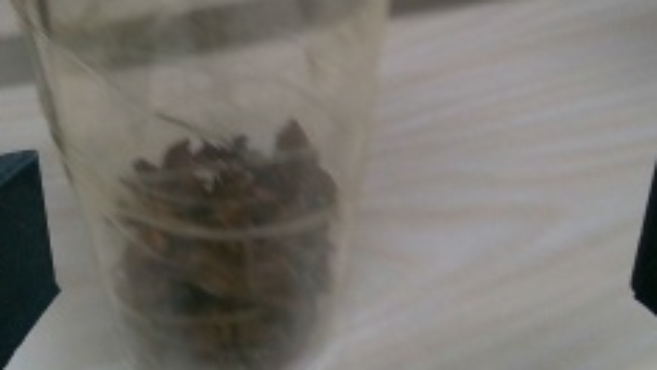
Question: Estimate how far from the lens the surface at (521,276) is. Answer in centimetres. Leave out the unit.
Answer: 19.5

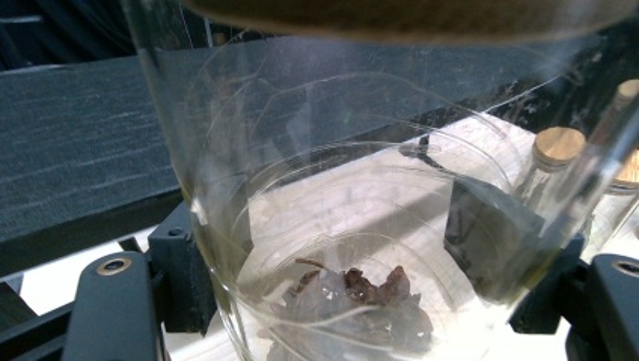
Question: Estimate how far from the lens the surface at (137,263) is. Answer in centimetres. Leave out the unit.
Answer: 6.6

